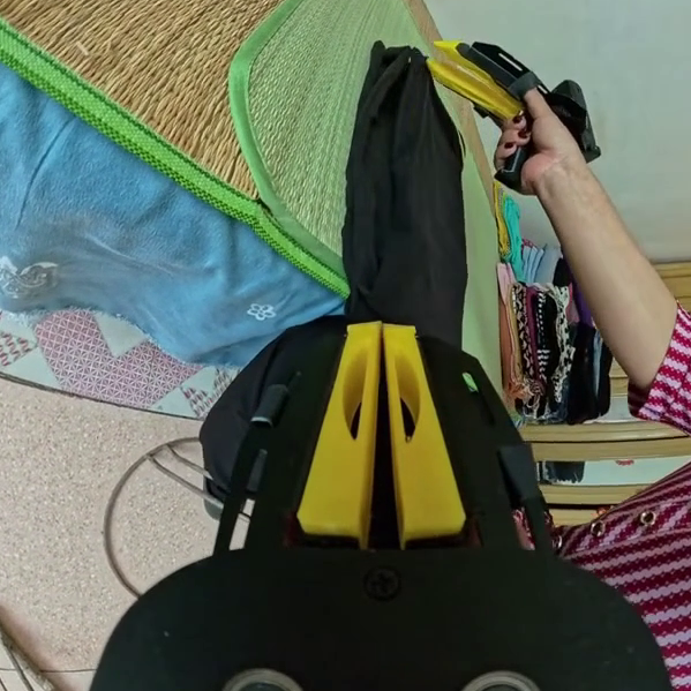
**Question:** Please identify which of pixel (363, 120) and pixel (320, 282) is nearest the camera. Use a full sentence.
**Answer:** When pixel (363, 120) and pixel (320, 282) are compared by distance to the camera, the closer is pixel (320, 282).

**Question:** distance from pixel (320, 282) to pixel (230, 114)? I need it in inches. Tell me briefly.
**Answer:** Straight-line distance, pixel (320, 282) to pixel (230, 114): 7.4 inches.

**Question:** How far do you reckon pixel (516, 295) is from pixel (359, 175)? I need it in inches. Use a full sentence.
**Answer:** The Euclidean distance from pixel (516, 295) to pixel (359, 175) measures 56.3 inches.

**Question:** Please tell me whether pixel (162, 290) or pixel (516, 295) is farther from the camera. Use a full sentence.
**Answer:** Out of pixel (162, 290) and pixel (516, 295), the one further from the camera is pixel (516, 295).

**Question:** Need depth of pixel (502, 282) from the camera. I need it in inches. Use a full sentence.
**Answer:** The camera's distance to pixel (502, 282) comes out to 63.4 inches.

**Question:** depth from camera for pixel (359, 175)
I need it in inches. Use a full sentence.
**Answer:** Pixel (359, 175) sits 15.6 inches from the camera.

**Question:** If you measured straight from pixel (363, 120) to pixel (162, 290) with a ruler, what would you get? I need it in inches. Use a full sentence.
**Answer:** The direct distance between pixel (363, 120) and pixel (162, 290) works out to 15.0 inches.

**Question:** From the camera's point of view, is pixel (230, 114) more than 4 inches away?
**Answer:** Yes.

